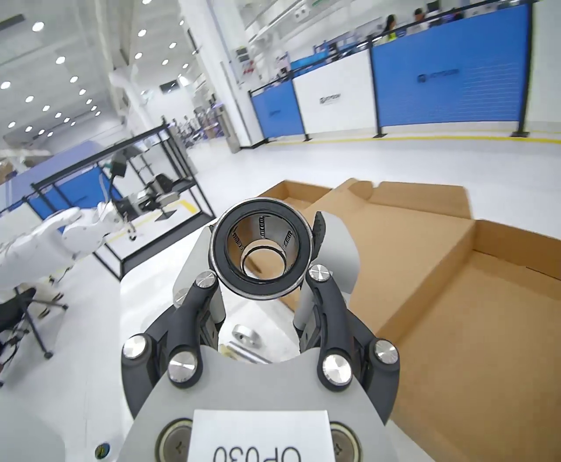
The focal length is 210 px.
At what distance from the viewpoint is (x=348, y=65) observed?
2.782 metres

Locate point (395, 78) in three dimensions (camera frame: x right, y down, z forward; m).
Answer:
(1.592, -1.825, 2.454)

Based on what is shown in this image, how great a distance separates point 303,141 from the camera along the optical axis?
389.3 centimetres

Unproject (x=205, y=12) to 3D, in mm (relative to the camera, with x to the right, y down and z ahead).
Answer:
(-1046, -3741, 3458)

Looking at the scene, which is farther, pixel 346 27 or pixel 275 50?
pixel 275 50

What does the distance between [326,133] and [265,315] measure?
4016mm

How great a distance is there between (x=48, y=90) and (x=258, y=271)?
6.894 meters

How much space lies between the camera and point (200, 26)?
11.936ft

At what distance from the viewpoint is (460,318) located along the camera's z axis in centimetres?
28.0

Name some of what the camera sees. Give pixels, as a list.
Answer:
- metal sleeve [263,287]

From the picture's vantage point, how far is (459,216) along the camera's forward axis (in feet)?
1.125

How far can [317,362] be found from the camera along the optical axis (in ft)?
0.205

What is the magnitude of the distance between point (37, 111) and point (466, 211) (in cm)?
746.6

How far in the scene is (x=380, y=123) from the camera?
2.907 metres

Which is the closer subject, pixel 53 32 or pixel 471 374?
pixel 471 374

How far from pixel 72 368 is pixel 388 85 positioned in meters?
4.173

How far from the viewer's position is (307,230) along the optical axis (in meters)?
0.110

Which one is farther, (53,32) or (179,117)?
(179,117)
